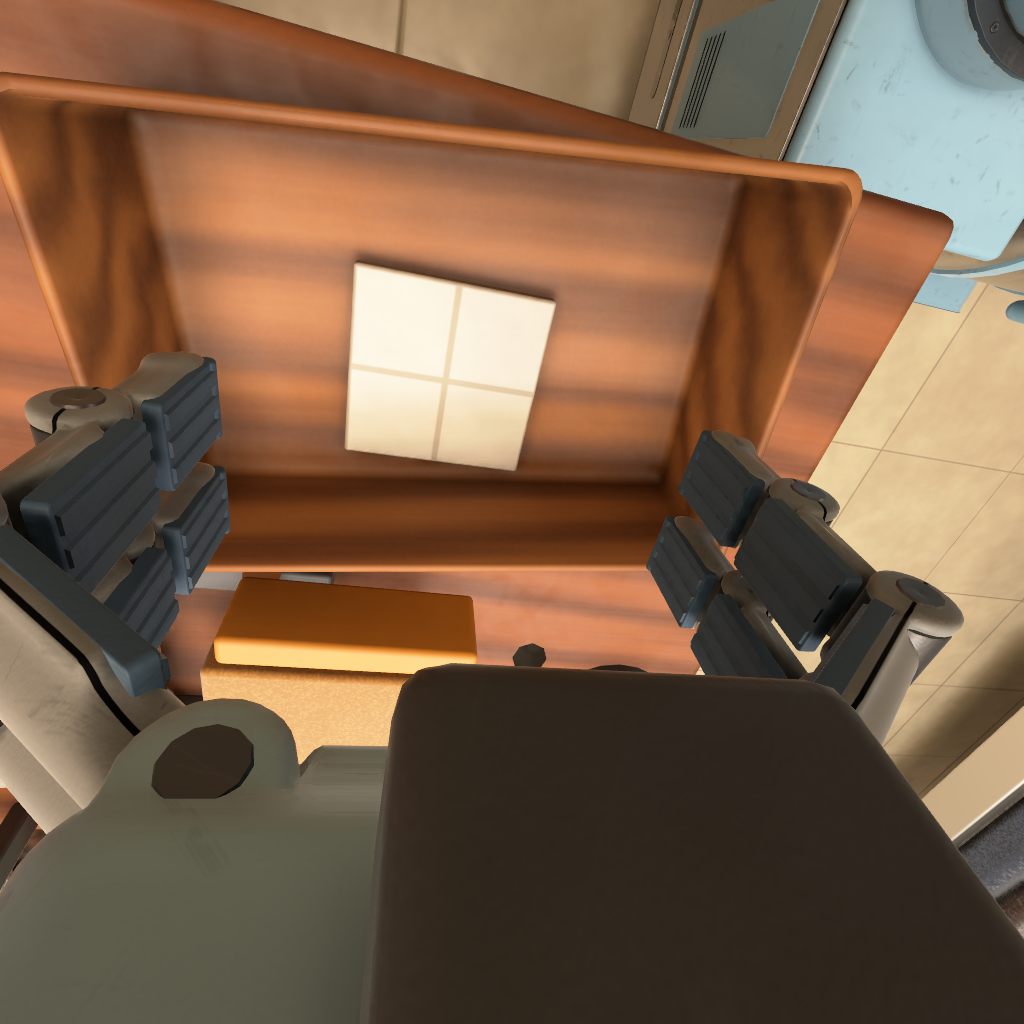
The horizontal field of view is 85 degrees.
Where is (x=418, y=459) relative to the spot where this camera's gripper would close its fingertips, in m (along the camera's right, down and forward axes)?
(-0.043, -0.022, 0.179)

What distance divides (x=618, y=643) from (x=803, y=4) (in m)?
0.523

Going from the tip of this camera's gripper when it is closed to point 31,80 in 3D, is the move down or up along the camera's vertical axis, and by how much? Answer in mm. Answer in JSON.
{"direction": "up", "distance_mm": 111}

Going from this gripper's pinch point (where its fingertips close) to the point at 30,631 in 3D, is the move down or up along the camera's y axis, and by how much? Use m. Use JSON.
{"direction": "down", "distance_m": 0.022}

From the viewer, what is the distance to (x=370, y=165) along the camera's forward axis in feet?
0.803

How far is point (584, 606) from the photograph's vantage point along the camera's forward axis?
418 millimetres

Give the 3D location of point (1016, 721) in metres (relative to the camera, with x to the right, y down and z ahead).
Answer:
(1.500, 0.623, 1.644)

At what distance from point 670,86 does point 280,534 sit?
765 millimetres

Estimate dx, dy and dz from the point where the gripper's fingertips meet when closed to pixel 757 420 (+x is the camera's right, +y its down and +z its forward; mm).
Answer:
(124, -32, 101)

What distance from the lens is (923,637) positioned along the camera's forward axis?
9.3 centimetres

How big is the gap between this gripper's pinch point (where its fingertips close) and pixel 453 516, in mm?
155

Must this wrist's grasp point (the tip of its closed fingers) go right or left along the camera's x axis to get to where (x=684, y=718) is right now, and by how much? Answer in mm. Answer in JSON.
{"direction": "right", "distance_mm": 23}

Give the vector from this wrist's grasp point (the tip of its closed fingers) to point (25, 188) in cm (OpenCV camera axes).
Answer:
(-13.7, -9.0, 2.1)

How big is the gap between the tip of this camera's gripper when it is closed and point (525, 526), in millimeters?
153

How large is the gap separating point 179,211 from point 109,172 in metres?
0.034

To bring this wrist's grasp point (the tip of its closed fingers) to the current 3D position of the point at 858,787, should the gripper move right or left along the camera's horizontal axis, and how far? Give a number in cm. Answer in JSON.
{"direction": "right", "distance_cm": 3.2}

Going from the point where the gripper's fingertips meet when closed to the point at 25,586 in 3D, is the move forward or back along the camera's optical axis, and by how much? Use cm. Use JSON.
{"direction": "back", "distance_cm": 8.8}

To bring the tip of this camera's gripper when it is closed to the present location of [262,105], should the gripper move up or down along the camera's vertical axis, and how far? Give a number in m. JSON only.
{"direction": "up", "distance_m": 0.111}

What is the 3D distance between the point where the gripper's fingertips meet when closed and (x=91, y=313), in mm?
165

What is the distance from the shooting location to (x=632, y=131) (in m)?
0.255
